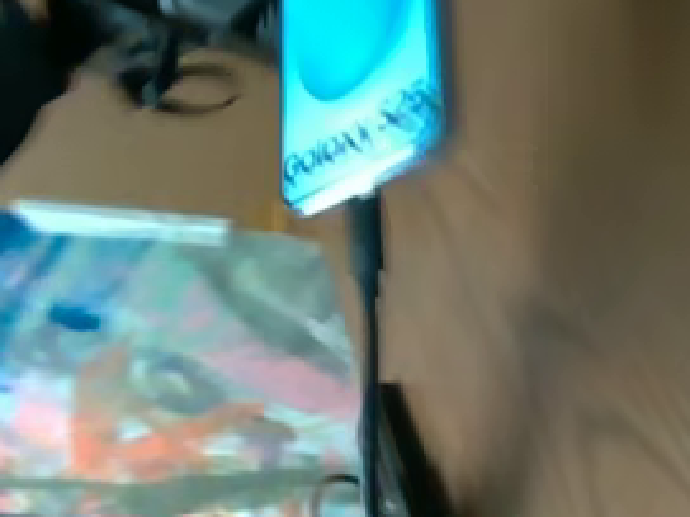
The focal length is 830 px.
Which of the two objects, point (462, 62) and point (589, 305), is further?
point (462, 62)

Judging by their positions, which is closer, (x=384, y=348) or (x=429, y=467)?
(x=429, y=467)

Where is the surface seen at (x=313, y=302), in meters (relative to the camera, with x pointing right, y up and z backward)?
(-0.039, -0.059, -1.084)

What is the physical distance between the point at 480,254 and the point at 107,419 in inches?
29.66

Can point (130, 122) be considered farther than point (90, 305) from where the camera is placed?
No

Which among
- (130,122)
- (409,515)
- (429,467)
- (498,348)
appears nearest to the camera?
(498,348)

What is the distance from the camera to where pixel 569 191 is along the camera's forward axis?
43.8cm

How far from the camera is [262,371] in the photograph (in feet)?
3.721

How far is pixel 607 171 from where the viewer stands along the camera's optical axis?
15.91 inches

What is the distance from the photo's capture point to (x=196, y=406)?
45.14 inches

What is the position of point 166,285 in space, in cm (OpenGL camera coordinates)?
(-21.7, -3.4, -103.9)

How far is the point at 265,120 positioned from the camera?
94.0 centimetres

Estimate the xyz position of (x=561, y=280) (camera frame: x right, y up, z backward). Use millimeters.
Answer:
(118, -12, -437)

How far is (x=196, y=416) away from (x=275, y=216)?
0.333 metres

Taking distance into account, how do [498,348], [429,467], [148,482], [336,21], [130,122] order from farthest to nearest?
[148,482], [130,122], [429,467], [498,348], [336,21]

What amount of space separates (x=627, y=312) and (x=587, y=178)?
0.268ft

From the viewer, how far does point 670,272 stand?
1.146ft

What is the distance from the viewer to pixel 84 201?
96.5 centimetres

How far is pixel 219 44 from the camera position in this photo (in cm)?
29.3

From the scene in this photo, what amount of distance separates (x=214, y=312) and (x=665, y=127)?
78.5 centimetres

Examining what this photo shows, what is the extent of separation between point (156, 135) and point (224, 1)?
2.243 feet

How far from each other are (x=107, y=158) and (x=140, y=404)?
1.178 feet

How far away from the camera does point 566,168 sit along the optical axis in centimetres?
44.3
